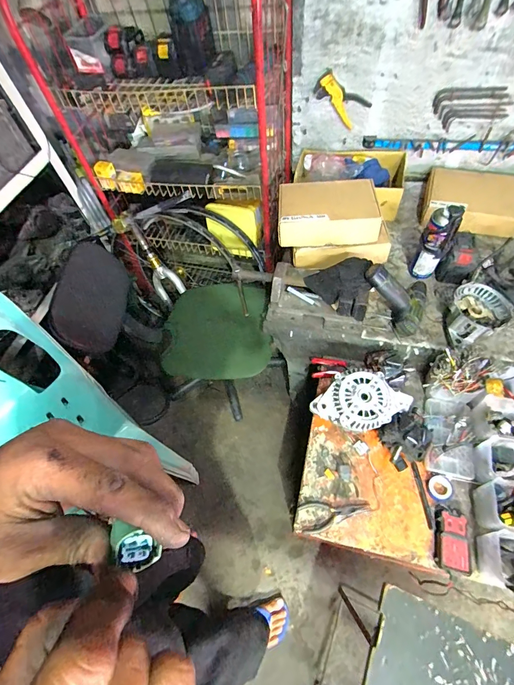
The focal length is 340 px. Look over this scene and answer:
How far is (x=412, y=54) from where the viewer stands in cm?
92.0

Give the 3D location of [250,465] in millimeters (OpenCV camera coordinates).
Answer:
(-28, 495, 1362)

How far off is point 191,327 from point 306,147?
0.768 metres

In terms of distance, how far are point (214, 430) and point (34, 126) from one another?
1.260 metres

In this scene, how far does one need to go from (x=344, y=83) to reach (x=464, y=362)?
2.907 ft

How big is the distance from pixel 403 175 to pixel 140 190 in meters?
0.929

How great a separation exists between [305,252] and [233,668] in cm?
90.3

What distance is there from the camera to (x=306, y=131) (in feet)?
3.801

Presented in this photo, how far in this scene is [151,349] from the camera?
4.571 feet

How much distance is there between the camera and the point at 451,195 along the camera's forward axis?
108.9 cm

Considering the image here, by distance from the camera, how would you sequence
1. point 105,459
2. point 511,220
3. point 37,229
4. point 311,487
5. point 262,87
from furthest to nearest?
point 37,229, point 511,220, point 262,87, point 311,487, point 105,459

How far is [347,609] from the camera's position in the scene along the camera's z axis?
3.493ft

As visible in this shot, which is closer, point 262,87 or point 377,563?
point 262,87

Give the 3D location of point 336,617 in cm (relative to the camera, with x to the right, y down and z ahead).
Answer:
(24.9, 86.1, 106.0)

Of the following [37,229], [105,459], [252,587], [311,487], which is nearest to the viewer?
[105,459]

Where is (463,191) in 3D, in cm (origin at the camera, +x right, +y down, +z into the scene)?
(66.1, -48.3, 108.4)

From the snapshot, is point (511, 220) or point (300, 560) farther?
point (300, 560)

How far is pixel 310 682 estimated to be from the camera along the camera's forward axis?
3.264 feet

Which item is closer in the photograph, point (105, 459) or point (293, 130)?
point (105, 459)

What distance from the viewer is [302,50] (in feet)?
3.164

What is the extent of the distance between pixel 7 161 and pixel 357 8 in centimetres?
110.8

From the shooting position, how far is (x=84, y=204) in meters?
1.327

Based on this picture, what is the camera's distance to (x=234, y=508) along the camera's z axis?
1.259m
